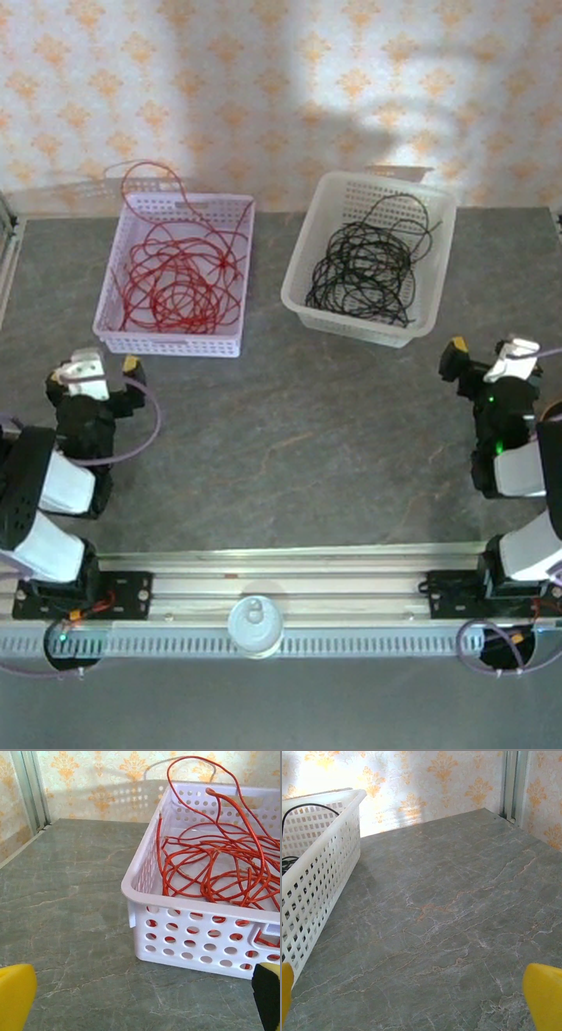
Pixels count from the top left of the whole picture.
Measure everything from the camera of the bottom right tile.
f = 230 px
Looking down the gripper's axis, the fingertips are behind the white basket near (306, 903) by 11.3 centimetres.
To bring the tool in line with the white basket near (306, 903), nudge it left.
